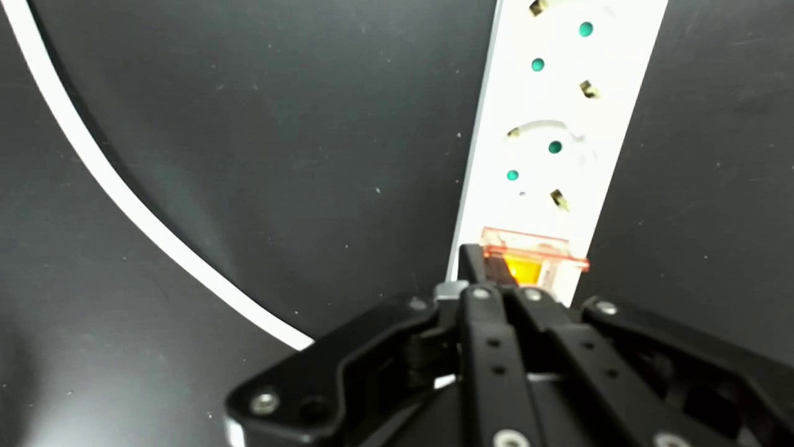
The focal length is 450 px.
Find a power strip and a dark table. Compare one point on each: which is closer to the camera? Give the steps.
Power strip: pixel (552, 112), depth ≈ 17.1 cm
Dark table: pixel (322, 136), depth ≈ 20.8 cm
Comparison: 17.1 < 20.8
Answer: power strip
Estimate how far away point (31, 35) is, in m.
0.20
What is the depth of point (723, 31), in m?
0.17
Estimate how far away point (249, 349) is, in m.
0.26
